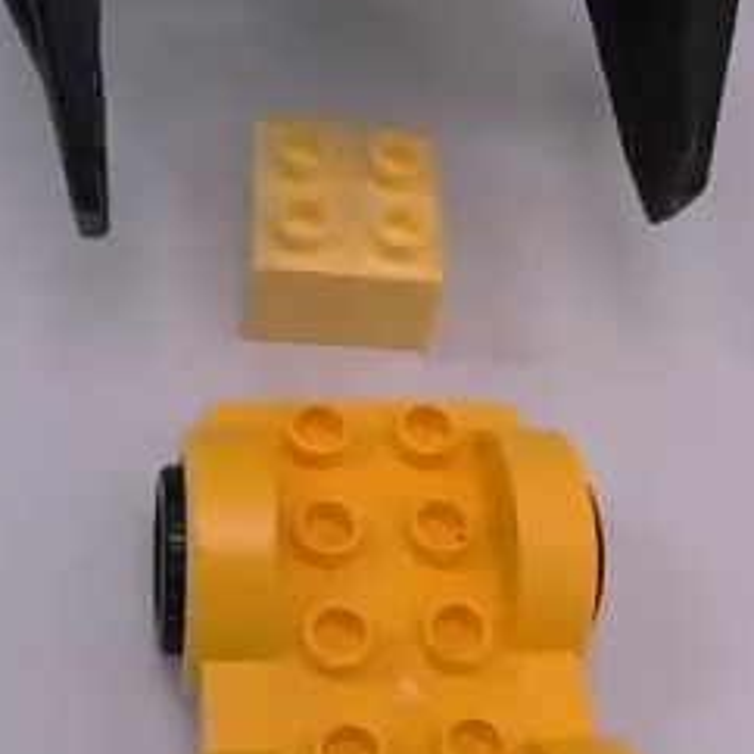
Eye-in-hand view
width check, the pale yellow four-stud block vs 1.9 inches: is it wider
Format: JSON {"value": false}
